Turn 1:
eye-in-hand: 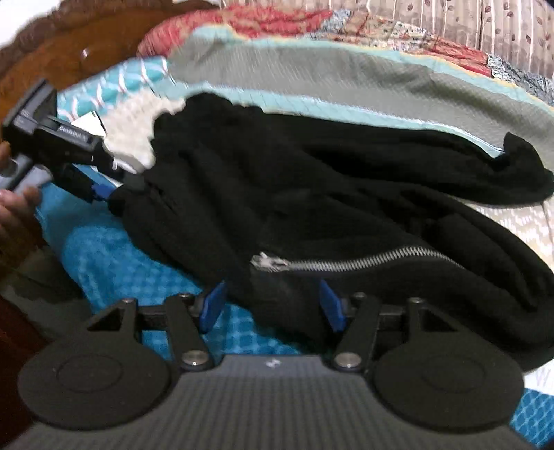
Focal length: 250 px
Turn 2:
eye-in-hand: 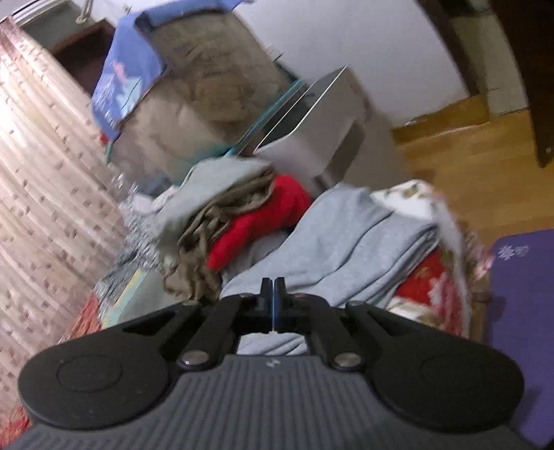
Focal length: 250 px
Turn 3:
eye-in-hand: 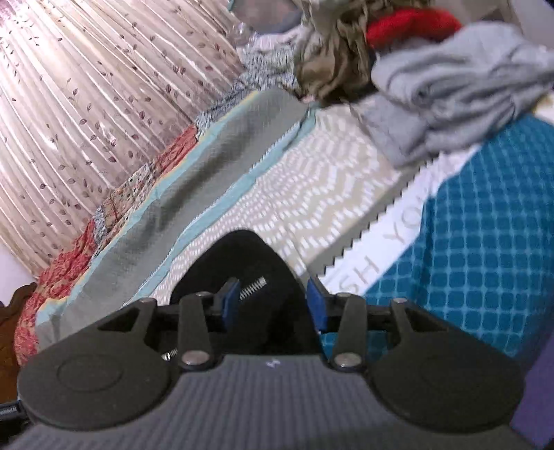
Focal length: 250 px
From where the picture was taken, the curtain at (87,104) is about 101 cm away.
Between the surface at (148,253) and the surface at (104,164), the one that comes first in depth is the surface at (148,253).
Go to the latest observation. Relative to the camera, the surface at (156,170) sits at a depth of 101 cm.
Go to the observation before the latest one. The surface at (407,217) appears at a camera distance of 29 cm.
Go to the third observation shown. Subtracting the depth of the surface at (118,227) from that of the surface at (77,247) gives 17 cm.
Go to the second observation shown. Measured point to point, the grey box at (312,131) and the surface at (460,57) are 96 cm apart.
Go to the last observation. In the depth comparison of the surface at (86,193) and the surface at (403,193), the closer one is the surface at (403,193).
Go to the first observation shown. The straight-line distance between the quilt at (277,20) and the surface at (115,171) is 98 cm.
